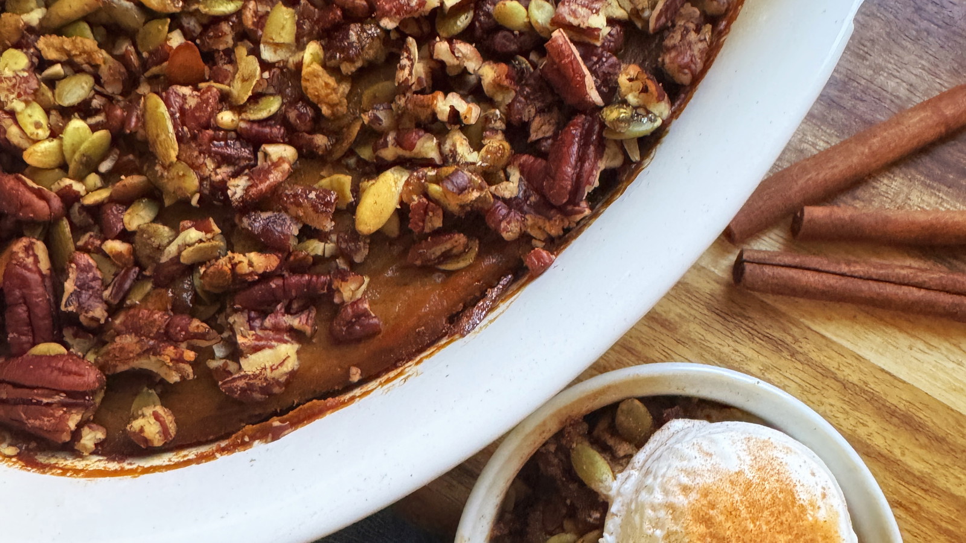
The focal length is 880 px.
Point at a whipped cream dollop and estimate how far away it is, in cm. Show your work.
Position in the image: (724, 490)
Opposite edges: (614, 486), (843, 494)
Size in pixels = sqrt((843 - 614)^2 + (494 - 486)^2) = 229 px
True size: about 4.8 cm
Distance = focal length * true size / size in pixels = 880 * 4.8 / 229 = 18.4 cm
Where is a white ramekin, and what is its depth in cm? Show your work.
Position in the image: (684, 385)
Opposite edges: (510, 436), (858, 455)
Size in pixels = sqrt((858 - 510)^2 + (455 - 436)^2) = 349 px
True size: about 8.0 cm
Distance = focal length * true size / size in pixels = 880 * 8.0 / 349 = 20.2 cm
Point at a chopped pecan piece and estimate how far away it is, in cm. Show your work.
Position in the image: (154, 344)
Opposite edges: (96, 352), (218, 338)
Size in pixels = sqrt((218 - 96)^2 + (352 - 338)^2) = 123 px
True size: about 2.7 cm
Distance = focal length * true size / size in pixels = 880 * 2.7 / 123 = 19.3 cm
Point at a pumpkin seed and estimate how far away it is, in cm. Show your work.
Position in the image: (159, 130)
Opposite edges: (151, 93), (169, 163)
Size in pixels = sqrt((169 - 151)^2 + (163 - 93)^2) = 72 px
True size: about 1.6 cm
Distance = focal length * true size / size in pixels = 880 * 1.6 / 72 = 19.6 cm
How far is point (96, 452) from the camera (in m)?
0.198
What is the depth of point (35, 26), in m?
0.197
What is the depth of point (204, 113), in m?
0.193
